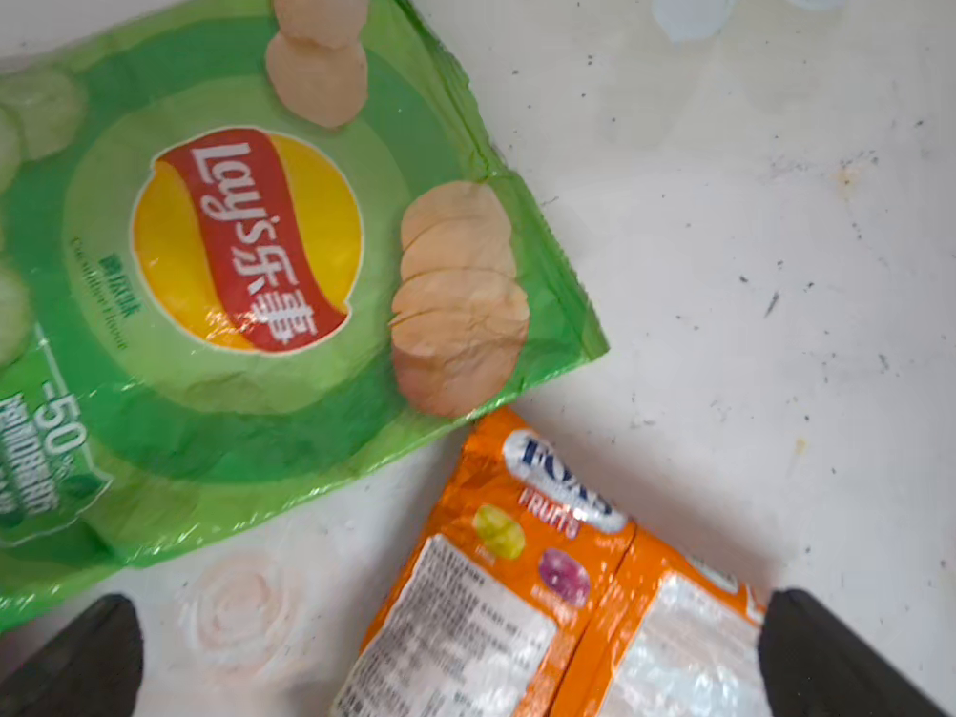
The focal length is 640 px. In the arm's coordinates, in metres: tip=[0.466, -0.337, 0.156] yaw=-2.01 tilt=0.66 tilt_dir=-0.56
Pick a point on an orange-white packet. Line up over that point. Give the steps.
Orange-white packet: at (437, 711)
Spot straight below the gripper: (411, 498)
Offset right in the picture ≈ 0.007 m
Offset up in the picture ≈ -0.051 m
Picture right, in the arm's axes = (cos(yaw), sin(yaw)) = (cos(-2.01), sin(-2.01)) = (-0.425, -0.905)
Picture up, in the arm's axes = (-sin(yaw), cos(yaw)) = (0.905, -0.425)
Move = offset right * picture right + offset up * picture up = 0.007 * (-0.425, -0.905) + (-0.051) * (0.905, -0.425) = (-0.049, 0.015) m
Target = tip + move = (0.466, -0.337) + (-0.049, 0.015) = (0.417, -0.322) m
Distance to move = sqrt((-0.049)^2 + 0.015^2) = 0.051 m
Lined up to begin with (within 0.02 m)? 0.051 >= 0.02, so no
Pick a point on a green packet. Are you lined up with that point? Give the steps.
Green packet: at (164, 275)
Spot straight below the gripper: (411, 498)
Offset right in the picture ≈ -0.084 m
Offset up in the picture ≈ 0.071 m
Picture right, in the arm's axes = (cos(yaw), sin(yaw)) = (cos(-2.01), sin(-2.01)) = (-0.425, -0.905)
Picture up, in the arm's axes = (-sin(yaw), cos(yaw)) = (0.905, -0.425)
Move = offset right * picture right + offset up * picture up = -0.084 * (-0.425, -0.905) + 0.071 * (0.905, -0.425) = (0.100, 0.046) m
Target = tip + move = (0.466, -0.337) + (0.100, 0.046) = (0.566, -0.291) m
Distance to move = sqrt(0.100^2 + 0.046^2) = 0.110 m
Lined up (within 0.02 m)? 0.110 >= 0.02, so no
